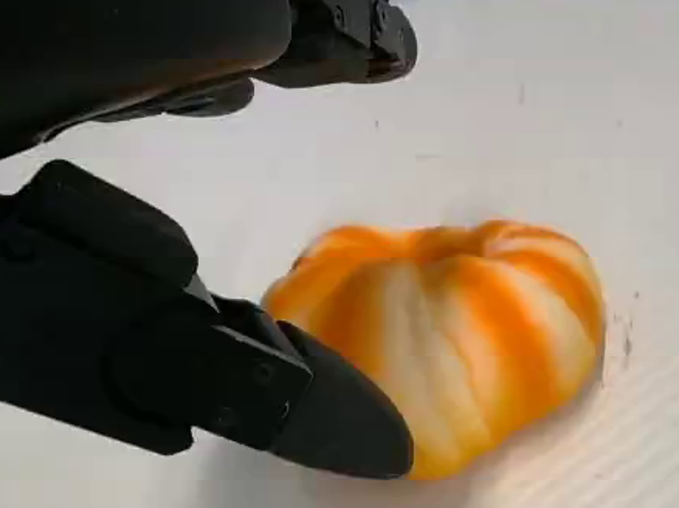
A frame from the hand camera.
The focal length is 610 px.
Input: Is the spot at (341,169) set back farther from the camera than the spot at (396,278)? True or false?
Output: True.
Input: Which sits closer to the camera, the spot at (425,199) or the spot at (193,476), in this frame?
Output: Pretty sure it's the spot at (193,476).
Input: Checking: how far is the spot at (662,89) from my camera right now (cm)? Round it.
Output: Maybe 30 cm.
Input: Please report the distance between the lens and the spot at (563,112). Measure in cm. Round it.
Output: About 31 cm.
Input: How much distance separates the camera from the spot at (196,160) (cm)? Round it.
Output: Its depth is about 40 cm.
